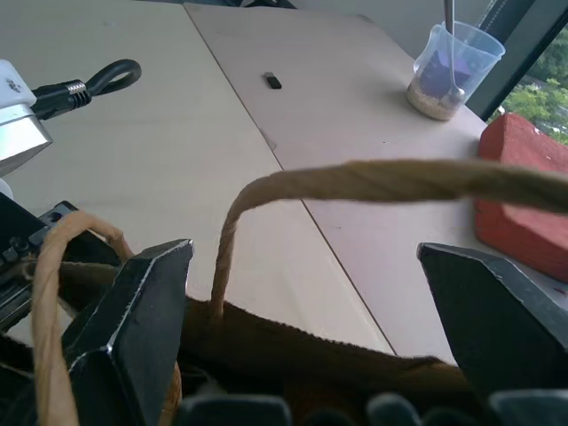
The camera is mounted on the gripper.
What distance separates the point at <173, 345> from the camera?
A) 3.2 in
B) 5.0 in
A)
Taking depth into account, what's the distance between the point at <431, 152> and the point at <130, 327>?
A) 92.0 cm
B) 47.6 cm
B)
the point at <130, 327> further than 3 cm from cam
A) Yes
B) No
A)
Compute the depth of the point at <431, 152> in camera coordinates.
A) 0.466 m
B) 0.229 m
A)
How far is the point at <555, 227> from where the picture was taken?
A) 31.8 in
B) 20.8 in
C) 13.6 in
C)
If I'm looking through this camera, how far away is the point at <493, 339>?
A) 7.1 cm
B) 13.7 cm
A)
